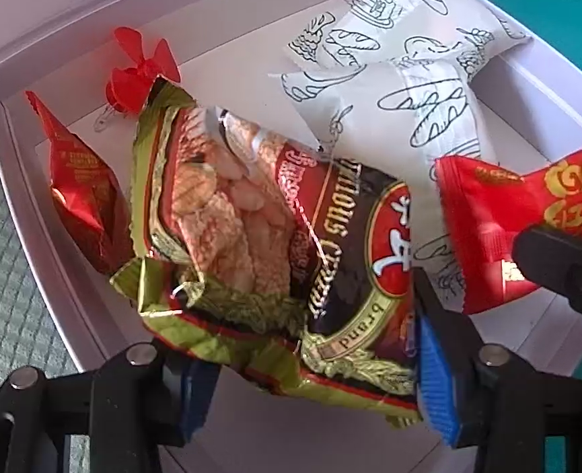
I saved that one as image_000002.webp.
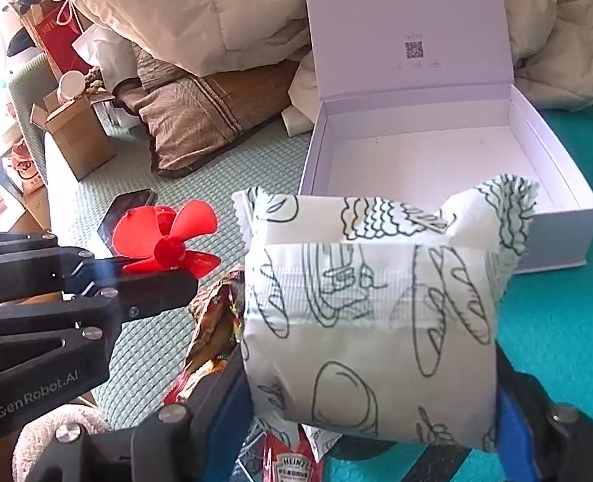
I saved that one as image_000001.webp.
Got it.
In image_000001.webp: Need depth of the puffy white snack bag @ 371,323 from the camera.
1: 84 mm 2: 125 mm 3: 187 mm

1

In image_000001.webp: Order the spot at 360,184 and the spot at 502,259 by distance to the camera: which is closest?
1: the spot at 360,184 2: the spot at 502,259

2

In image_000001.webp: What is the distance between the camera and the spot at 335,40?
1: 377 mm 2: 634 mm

1

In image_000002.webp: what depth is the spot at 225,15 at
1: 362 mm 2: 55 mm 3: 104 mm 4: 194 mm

4

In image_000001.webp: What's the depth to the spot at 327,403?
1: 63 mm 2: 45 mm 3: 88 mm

3

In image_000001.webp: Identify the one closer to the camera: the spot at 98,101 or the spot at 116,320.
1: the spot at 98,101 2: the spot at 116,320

2

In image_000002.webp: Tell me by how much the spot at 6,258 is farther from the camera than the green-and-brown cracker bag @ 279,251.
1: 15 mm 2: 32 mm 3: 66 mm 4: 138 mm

3

